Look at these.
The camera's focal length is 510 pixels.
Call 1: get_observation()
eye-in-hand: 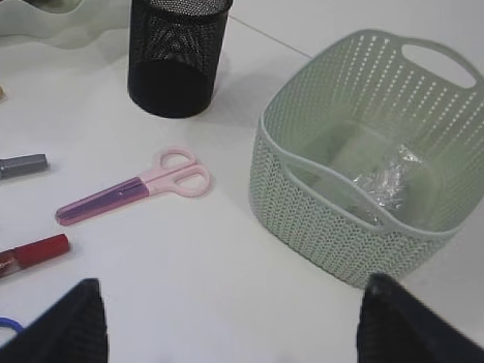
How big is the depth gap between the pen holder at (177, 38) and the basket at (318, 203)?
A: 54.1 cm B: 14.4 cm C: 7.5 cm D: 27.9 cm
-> C
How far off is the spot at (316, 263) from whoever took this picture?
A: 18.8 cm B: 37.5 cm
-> B
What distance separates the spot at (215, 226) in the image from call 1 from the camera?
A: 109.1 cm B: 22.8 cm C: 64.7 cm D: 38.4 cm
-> D
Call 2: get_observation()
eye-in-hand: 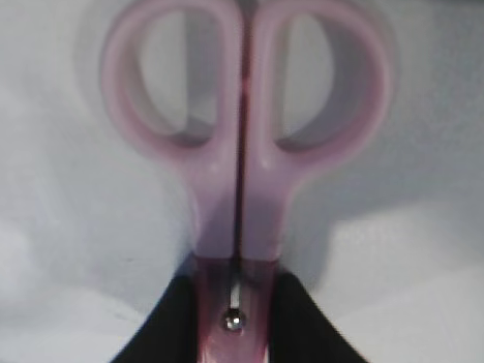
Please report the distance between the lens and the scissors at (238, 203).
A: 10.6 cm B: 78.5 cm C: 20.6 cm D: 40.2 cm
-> A
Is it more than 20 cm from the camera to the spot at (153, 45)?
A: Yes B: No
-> B
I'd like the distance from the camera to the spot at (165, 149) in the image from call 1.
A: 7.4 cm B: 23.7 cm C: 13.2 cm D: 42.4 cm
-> D
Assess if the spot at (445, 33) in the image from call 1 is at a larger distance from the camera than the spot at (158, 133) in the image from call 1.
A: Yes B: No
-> A
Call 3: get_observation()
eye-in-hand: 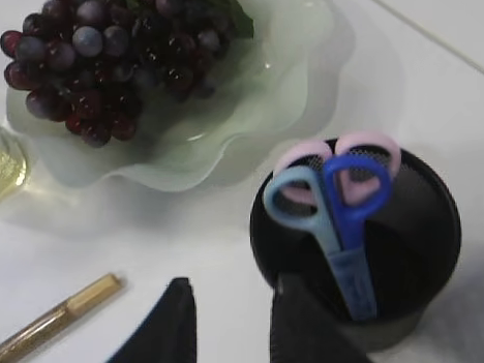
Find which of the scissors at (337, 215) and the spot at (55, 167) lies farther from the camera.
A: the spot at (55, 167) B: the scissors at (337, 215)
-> A
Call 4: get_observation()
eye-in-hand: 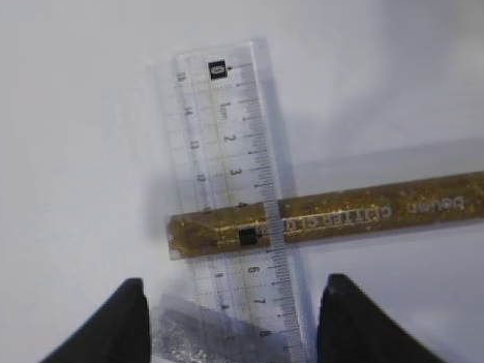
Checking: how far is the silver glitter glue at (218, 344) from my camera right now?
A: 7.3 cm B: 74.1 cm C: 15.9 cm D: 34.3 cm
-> C
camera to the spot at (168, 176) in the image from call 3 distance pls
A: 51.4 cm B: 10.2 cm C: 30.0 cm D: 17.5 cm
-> C
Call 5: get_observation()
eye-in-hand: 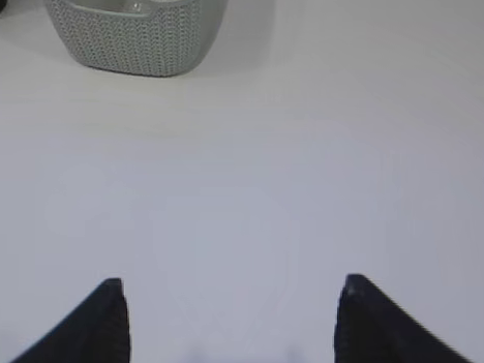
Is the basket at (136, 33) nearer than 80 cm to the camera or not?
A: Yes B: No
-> A
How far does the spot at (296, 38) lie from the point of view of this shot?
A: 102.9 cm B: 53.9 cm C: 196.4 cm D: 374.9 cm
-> B
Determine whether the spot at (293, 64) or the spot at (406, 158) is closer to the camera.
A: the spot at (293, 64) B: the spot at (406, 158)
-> B
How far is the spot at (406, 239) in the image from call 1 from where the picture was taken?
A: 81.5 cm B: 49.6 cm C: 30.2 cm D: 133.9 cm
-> C
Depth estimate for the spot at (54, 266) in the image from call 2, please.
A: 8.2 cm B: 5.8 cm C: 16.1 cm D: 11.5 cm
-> D
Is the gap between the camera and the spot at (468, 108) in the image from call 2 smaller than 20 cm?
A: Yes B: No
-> A
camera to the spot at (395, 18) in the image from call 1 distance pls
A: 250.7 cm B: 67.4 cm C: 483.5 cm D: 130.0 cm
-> B
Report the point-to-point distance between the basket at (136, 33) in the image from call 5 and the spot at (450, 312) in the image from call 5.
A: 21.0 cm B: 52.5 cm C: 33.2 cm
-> C
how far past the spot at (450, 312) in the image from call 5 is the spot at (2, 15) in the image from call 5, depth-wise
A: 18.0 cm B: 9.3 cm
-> A
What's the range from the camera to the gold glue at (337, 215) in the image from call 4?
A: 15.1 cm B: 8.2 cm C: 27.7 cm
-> A
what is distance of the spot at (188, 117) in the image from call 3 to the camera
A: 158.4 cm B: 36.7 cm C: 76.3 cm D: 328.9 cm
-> B
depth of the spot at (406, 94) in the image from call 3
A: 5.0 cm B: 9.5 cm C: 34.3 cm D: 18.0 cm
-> C
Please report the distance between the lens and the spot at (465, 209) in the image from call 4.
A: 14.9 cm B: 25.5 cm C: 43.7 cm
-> A
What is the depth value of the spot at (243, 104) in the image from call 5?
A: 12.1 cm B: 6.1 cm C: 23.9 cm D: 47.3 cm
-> D
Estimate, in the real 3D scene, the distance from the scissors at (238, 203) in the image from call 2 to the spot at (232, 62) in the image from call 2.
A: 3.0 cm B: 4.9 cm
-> A
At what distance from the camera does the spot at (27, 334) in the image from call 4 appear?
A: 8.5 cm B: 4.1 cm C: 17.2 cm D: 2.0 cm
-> C
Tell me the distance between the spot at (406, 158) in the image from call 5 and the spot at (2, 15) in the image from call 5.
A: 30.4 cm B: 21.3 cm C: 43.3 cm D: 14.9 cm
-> C
